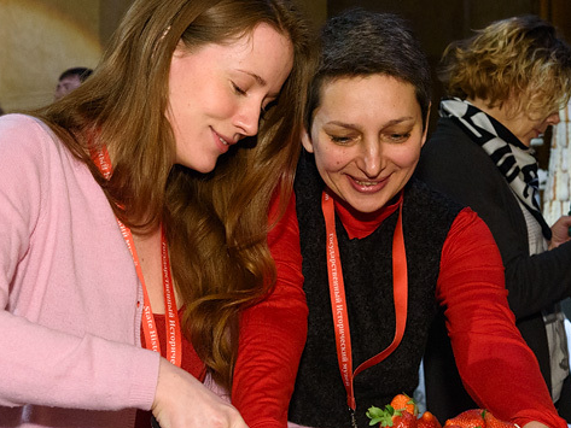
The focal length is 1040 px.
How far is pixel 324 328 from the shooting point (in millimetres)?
1761

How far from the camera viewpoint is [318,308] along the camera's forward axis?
1.77 meters

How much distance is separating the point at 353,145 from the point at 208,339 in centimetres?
39

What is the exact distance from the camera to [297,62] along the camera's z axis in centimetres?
163

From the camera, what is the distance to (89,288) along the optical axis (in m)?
1.37

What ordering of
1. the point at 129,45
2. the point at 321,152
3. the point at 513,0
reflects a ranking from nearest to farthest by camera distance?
the point at 129,45, the point at 321,152, the point at 513,0

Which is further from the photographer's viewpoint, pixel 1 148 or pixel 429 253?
pixel 429 253

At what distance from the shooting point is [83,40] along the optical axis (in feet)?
16.2

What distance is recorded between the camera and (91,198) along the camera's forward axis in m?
1.40

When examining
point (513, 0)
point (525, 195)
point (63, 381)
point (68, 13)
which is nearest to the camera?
point (63, 381)

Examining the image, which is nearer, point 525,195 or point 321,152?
point 321,152

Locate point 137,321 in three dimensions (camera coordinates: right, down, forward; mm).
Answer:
(-198, 144, 1405)

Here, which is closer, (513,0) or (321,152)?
(321,152)

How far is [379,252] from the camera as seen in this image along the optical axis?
1814 mm

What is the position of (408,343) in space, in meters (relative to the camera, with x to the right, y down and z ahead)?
(0.21, 0.22, 1.79)

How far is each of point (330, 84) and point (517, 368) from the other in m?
0.54

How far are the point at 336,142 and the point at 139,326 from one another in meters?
0.49

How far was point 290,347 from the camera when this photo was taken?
1.65 meters

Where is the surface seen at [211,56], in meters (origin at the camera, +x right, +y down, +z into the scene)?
(-0.10, -0.22, 1.44)

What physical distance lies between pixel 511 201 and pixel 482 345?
924 mm

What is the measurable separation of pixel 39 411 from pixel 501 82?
1.66 meters

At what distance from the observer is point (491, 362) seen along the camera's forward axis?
1641 millimetres

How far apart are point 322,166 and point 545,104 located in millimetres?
1131
